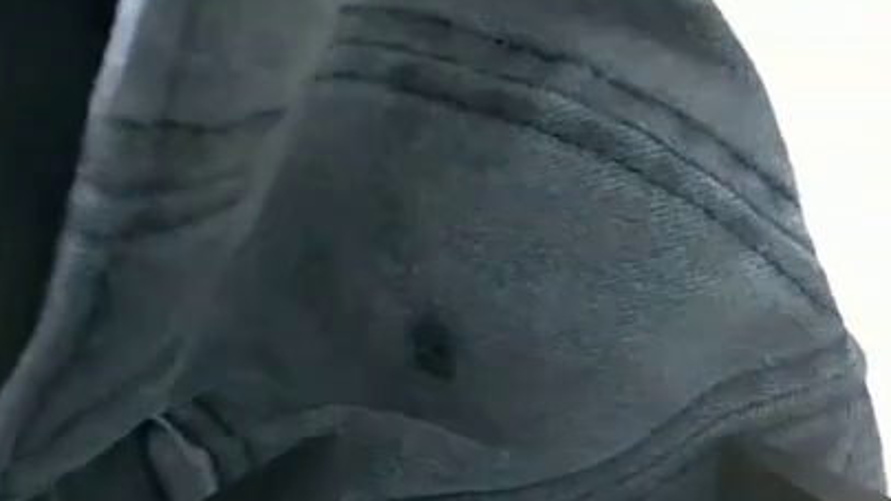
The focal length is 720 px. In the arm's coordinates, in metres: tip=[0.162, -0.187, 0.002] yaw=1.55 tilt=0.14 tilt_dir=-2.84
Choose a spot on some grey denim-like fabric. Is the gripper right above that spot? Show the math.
Grey denim-like fabric: at (437, 248)
Spot straight below the gripper: (536, 467)
Offset right in the image ≈ -0.015 m
Offset up in the image ≈ 0.034 m
Image right, in the arm's axes = (cos(yaw), sin(yaw)) = (cos(1.55), sin(1.55)) = (0.021, 1.000)
Image up, in the arm's axes = (-sin(yaw), cos(yaw)) = (-1.000, 0.021)
Move = offset right × image right + offset up × image up = -0.015 × (0.021, 1.000) + 0.034 × (-1.000, 0.021) = (-0.034, -0.014) m
New position = tip + move = (0.162, -0.187) + (-0.034, -0.014) = (0.128, -0.201) m
Distance to move = √((-0.034)² + (-0.014)²) = 0.037 m
Lined up (within 0.02 m)? 0.037 ≥ 0.02, so no
